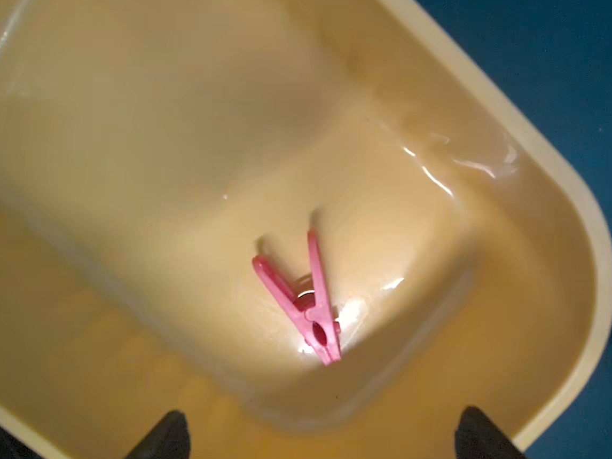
(1) Which vertical image direction should the gripper follow to keep its distance from the yellow tray at (x=134, y=122)?
Solution: down
(2) Along the horizontal axis, does the gripper sit right of the yellow tray at (x=134, y=122)?
Solution: Yes
(3) To reach the yellow tray at (x=134, y=122), does the pink clothespin at (x=310, y=305) need to go left or right, judging by the image?
Solution: left
